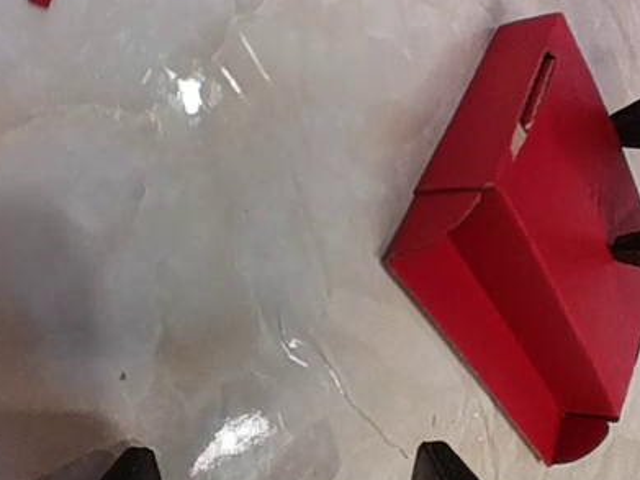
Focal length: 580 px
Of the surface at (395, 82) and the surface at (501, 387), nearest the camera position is the surface at (395, 82).
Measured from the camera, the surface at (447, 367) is 16 cm away.
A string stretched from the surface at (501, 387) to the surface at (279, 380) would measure 9 cm.
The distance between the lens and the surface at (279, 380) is 12 cm.
